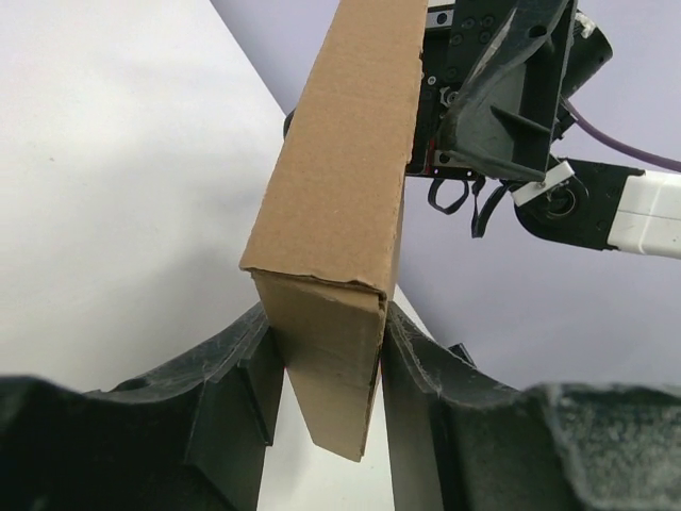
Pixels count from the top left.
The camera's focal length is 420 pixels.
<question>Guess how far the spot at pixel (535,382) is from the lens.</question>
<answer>63.8 cm</answer>
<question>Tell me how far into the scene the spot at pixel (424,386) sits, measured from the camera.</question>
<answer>7.2 cm</answer>
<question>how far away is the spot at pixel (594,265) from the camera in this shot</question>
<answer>56.6 cm</answer>
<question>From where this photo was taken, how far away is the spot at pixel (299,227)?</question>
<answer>9.1 cm</answer>
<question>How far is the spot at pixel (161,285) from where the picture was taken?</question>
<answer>28.4 cm</answer>
